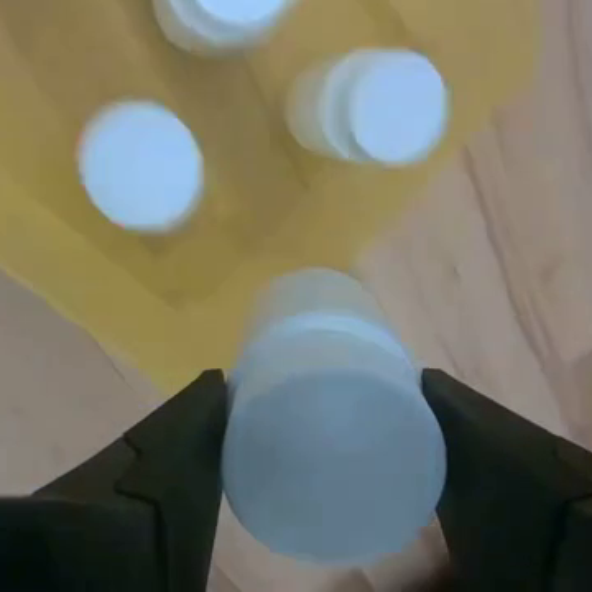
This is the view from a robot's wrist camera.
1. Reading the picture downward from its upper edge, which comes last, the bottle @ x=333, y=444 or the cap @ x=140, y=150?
The bottle
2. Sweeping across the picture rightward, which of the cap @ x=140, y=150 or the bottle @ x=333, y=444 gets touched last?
The bottle
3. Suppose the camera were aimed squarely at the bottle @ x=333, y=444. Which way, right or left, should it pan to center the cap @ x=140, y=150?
Left
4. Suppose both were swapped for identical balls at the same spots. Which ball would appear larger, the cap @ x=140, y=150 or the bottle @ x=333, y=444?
The bottle
